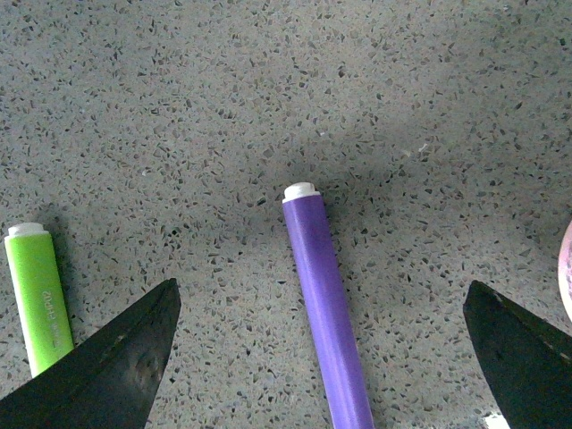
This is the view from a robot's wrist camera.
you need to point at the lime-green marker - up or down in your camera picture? Down
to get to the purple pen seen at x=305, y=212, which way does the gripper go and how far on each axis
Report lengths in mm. 2 mm to the left, then 6 mm up, then 38 mm forward
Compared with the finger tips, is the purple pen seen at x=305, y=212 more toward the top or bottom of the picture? Top
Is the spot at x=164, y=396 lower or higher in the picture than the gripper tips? Lower
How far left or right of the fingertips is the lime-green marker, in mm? 107 mm to the left
